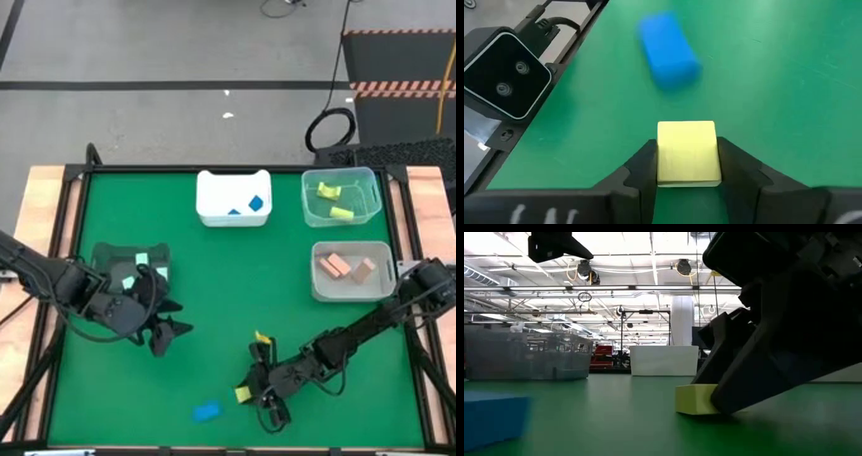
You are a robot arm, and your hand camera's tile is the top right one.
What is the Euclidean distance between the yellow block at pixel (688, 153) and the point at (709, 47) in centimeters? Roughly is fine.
8 cm
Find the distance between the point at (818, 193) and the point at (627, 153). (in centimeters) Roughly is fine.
9 cm
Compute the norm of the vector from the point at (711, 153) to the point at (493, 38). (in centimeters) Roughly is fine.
14 cm
